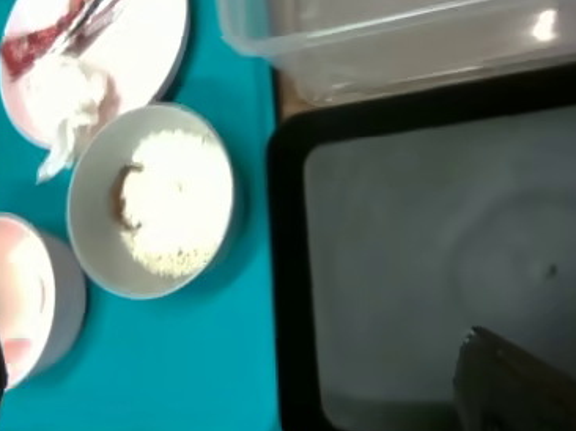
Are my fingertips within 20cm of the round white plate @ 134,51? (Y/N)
N

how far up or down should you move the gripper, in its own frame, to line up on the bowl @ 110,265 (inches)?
4.9in down

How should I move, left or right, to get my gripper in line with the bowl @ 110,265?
Left

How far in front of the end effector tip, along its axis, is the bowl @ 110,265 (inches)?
7.9in

